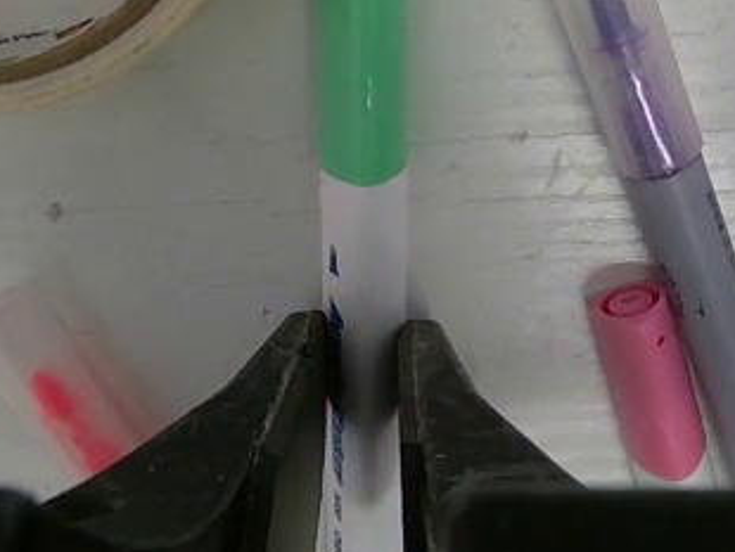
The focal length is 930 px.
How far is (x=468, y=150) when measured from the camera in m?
0.137

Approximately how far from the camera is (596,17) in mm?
124

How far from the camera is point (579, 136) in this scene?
135 millimetres

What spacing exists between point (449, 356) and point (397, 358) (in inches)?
0.68

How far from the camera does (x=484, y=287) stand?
14.7 centimetres

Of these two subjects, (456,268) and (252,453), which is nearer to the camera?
(252,453)

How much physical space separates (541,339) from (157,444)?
0.246 ft

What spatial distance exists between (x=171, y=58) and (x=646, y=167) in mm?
69

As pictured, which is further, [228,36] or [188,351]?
[188,351]

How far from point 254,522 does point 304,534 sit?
3.9cm

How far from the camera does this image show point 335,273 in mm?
142

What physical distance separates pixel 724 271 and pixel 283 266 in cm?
6.6

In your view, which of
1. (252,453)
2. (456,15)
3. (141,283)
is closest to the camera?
(252,453)

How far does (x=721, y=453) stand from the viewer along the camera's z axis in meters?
0.156

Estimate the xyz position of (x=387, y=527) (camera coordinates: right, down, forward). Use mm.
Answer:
(4, 42, 160)

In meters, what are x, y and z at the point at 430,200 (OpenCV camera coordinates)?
(0.010, -0.012, 0.141)

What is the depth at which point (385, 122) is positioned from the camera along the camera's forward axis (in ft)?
0.415

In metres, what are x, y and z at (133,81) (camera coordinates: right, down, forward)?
(-0.034, -0.028, 0.136)

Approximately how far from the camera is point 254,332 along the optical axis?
0.153 metres

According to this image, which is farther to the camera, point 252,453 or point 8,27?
point 8,27

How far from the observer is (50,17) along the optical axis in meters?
0.132

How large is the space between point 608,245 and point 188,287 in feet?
0.218

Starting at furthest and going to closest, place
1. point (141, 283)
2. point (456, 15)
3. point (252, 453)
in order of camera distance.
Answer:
1. point (141, 283)
2. point (456, 15)
3. point (252, 453)
